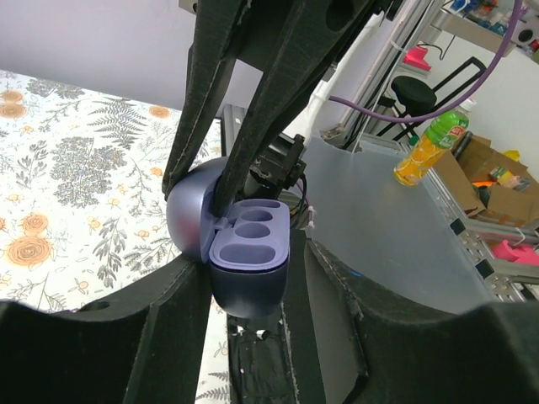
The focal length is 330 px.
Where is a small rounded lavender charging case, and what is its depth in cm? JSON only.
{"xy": [244, 246], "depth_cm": 11.3}
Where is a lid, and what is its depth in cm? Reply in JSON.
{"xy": [468, 108], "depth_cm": 65.1}
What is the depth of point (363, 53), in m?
0.686
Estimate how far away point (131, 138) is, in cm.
57.3
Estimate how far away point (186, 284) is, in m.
0.096
